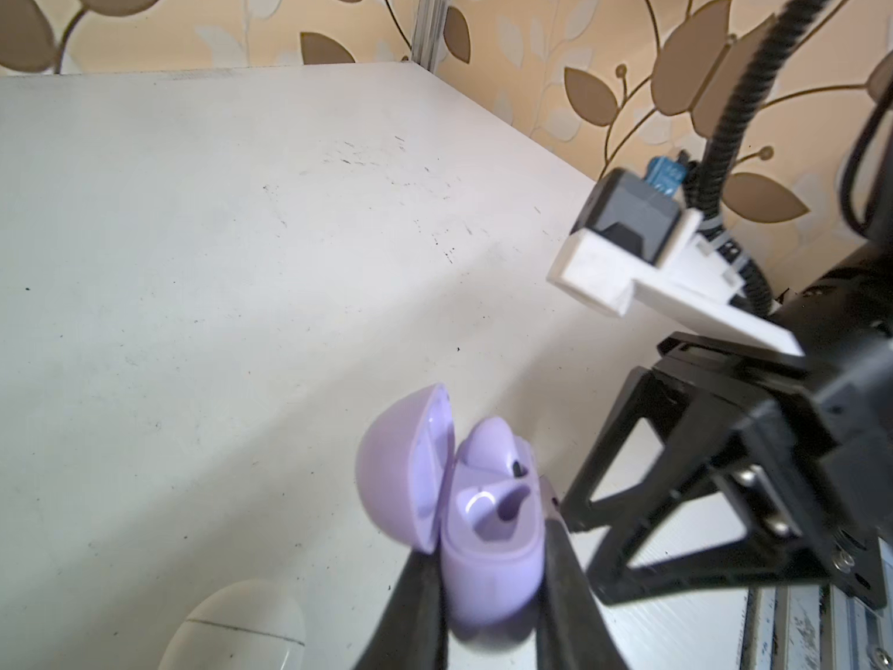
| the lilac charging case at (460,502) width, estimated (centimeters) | 4.6 |
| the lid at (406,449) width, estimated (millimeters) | 20 |
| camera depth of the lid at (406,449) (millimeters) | 79 |
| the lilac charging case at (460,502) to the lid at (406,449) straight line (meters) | 0.015 |
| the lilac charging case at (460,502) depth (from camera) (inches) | 3.1 |
